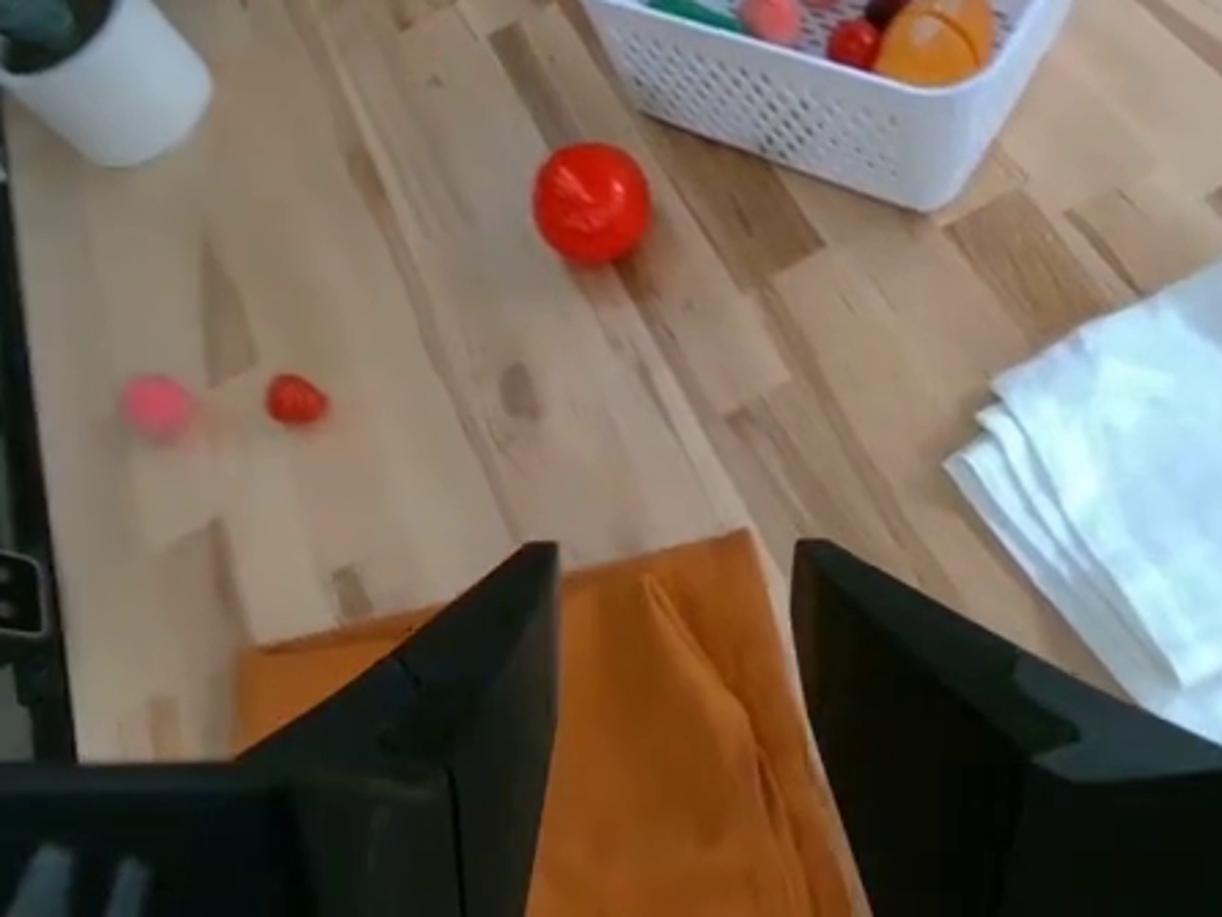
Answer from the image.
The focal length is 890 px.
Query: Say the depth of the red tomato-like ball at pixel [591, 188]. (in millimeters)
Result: 395 millimeters or so.
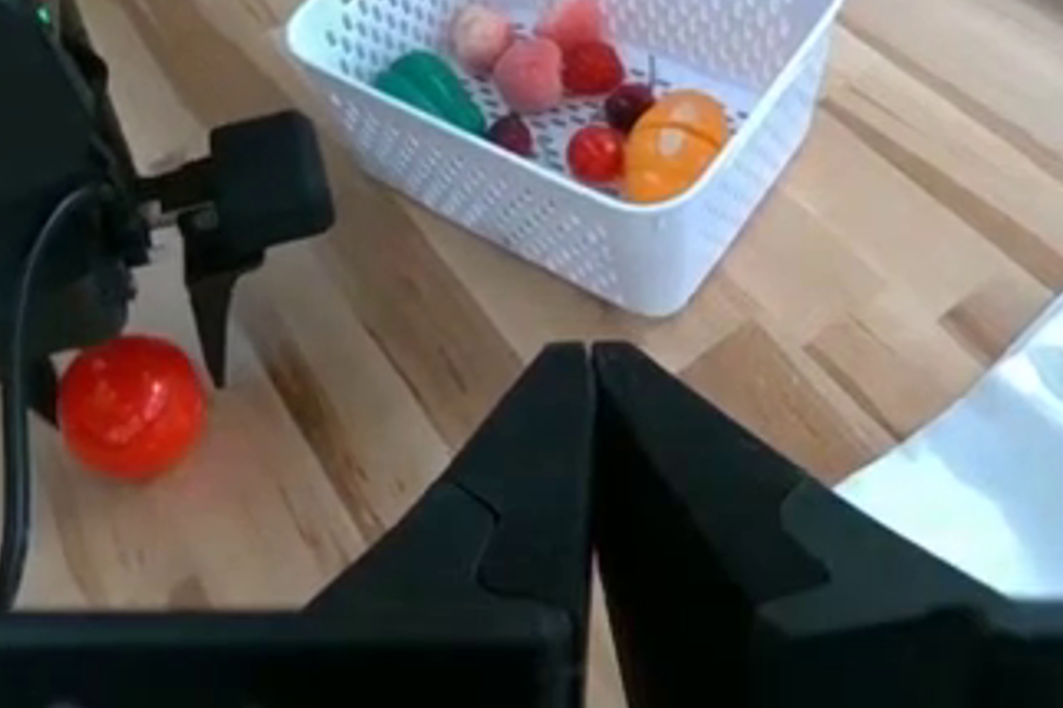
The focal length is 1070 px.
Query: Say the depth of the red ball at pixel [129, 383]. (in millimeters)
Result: 394 millimeters or so.
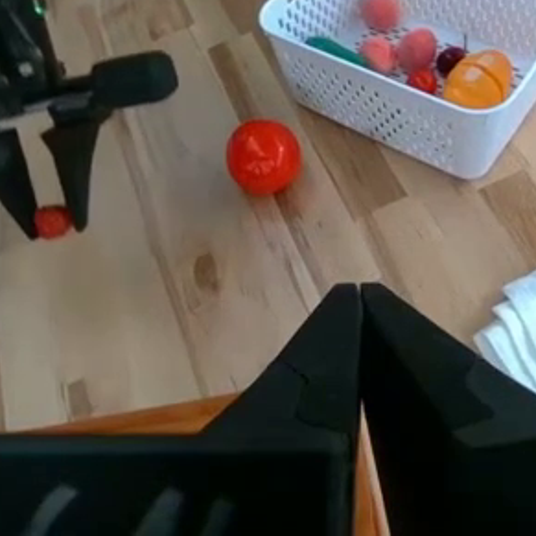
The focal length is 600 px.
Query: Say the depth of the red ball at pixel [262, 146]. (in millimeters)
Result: 425 millimeters or so.
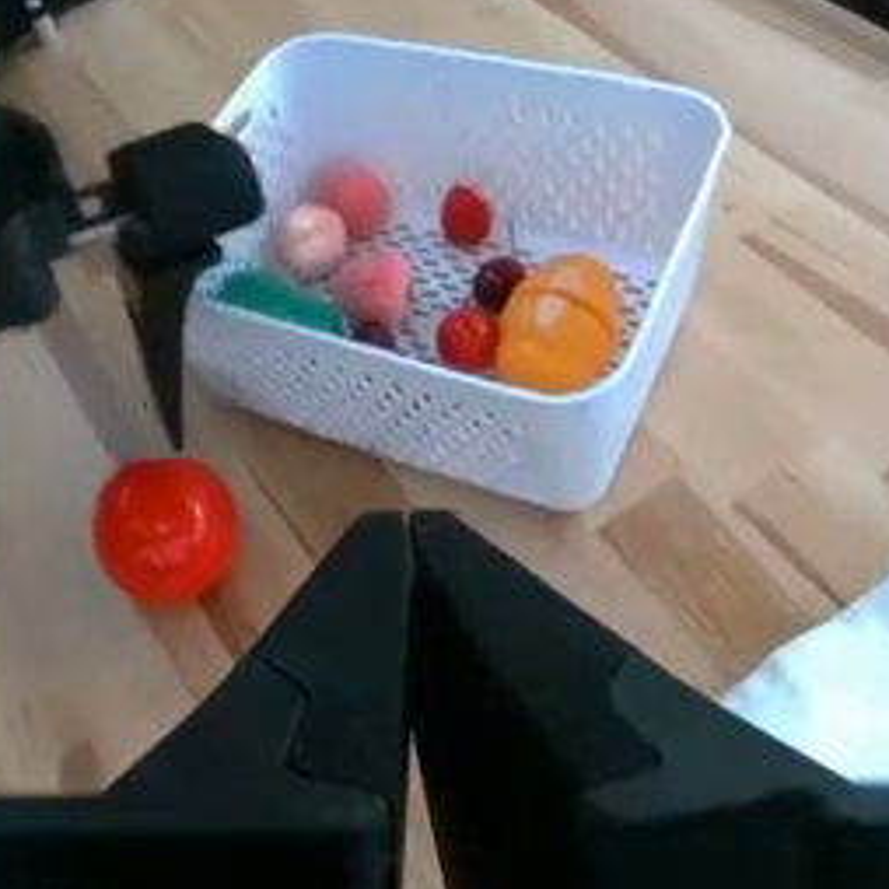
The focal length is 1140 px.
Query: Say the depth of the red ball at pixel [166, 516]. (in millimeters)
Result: 406 millimeters or so.
